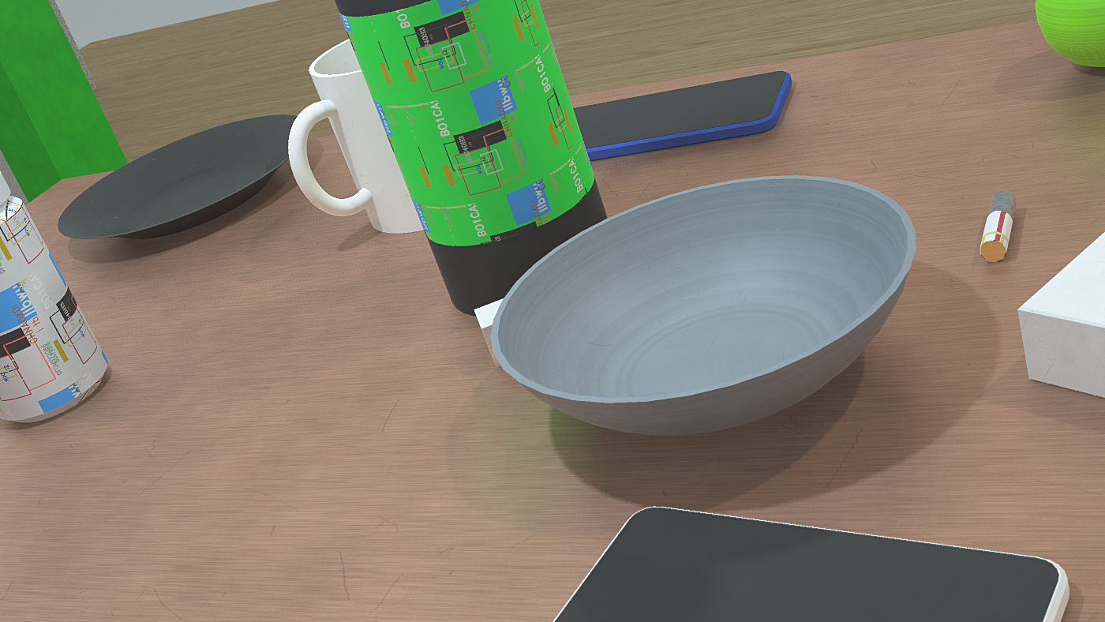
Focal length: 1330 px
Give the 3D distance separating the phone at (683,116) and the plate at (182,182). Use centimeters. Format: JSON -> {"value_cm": 40.5}
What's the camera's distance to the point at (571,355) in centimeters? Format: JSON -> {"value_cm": 55.3}
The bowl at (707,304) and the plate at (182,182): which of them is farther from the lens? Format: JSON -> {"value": "plate"}
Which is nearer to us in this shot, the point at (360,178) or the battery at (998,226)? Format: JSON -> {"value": "battery at (998,226)"}
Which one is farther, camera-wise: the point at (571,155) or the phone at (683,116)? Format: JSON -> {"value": "phone at (683,116)"}
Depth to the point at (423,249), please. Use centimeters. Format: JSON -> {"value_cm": 74.2}
